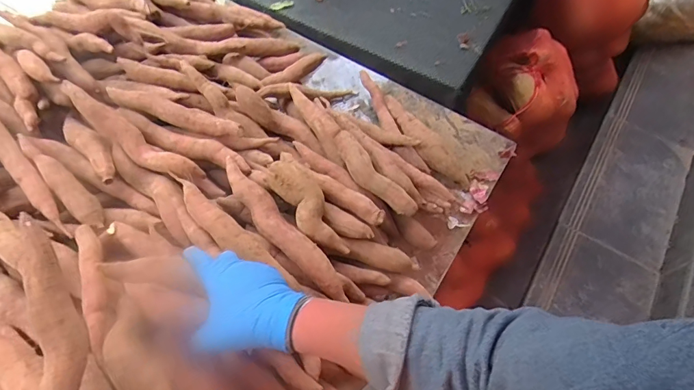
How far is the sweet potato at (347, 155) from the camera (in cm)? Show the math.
Edges: (288, 89), (413, 214)
Actual size ~ 28.6 cm
Apparent size = sqrt((413 - 288)**2 + (214 - 89)**2) = 177 px
Focal length ~ 410 px
Depth = focal length * actual size / apparent size = 410 * 28.6 / 177 = 66.2 cm
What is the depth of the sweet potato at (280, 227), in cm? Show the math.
Edges: (226, 166), (348, 301)
Actual size ~ 24.8 cm
Apparent size = sqrt((348 - 226)**2 + (301 - 166)**2) = 182 px
Depth = focal length * actual size / apparent size = 410 * 24.8 / 182 = 55.9 cm
